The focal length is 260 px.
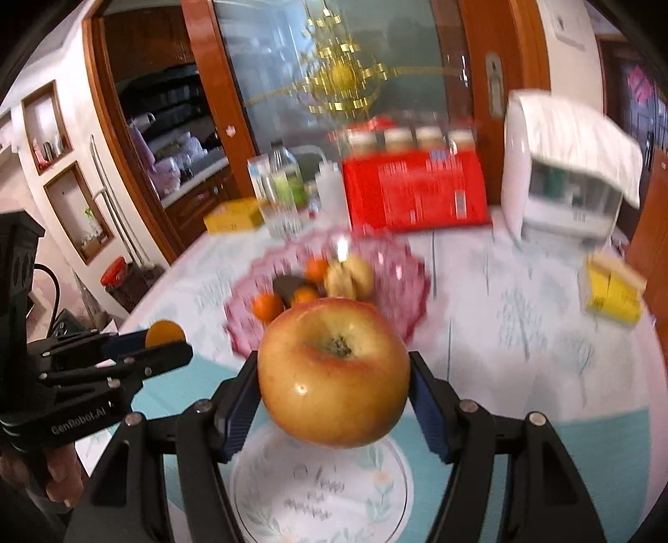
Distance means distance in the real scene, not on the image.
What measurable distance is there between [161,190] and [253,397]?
1577 mm

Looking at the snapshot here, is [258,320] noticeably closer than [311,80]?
Yes

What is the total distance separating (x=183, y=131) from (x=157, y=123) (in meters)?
0.27

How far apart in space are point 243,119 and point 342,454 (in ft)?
2.59

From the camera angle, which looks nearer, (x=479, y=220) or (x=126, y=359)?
(x=126, y=359)

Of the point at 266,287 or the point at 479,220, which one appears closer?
the point at 266,287

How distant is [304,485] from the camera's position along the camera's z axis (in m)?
0.21

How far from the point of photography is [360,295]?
0.35 meters

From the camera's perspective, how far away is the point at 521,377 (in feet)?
0.79

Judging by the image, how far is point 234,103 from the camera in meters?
0.54

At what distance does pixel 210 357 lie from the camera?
0.36 metres

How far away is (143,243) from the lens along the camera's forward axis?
4.040 ft

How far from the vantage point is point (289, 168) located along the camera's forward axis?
0.57 m

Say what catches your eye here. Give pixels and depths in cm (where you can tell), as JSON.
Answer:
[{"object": "bowl", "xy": [401, 267], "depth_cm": 35.2}, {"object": "red-yellow apple", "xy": [333, 372], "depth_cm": 7.7}, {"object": "yellow pack", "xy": [612, 299]}]

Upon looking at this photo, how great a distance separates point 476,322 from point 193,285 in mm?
552

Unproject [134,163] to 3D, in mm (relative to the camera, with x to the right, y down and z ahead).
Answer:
(-983, -606, 850)

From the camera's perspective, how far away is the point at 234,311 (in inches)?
13.01

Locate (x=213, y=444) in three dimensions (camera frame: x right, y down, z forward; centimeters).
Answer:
(-3.7, 4.7, 6.0)
